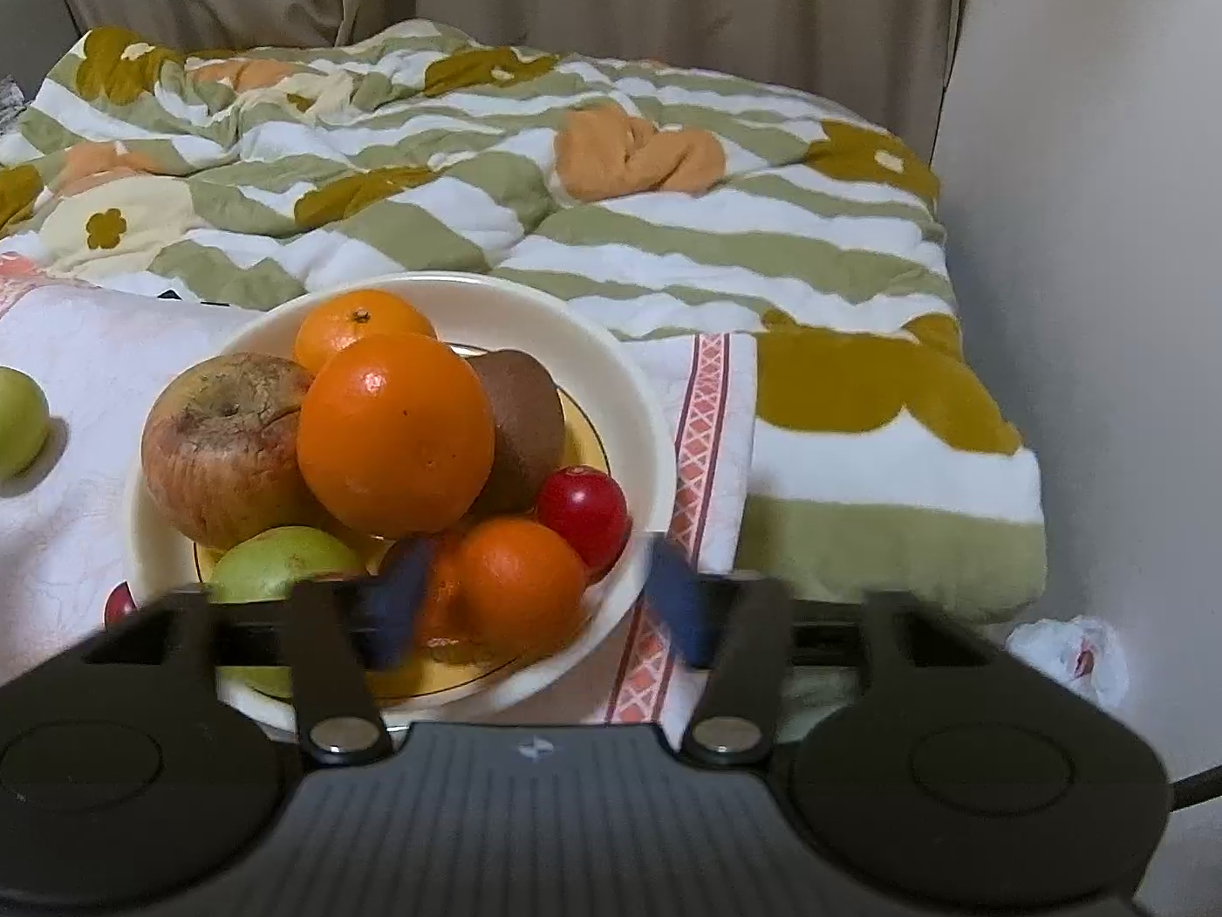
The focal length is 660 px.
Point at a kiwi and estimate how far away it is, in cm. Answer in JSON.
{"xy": [522, 393], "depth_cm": 22.5}
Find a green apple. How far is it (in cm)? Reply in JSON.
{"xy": [3, 412], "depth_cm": 23.2}
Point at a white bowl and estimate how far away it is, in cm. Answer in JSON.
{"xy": [488, 313], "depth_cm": 28.3}
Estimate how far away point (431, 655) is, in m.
0.20
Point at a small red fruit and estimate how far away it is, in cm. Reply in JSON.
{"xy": [579, 502], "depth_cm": 20.1}
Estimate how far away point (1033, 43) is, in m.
0.58
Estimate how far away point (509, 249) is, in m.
0.69
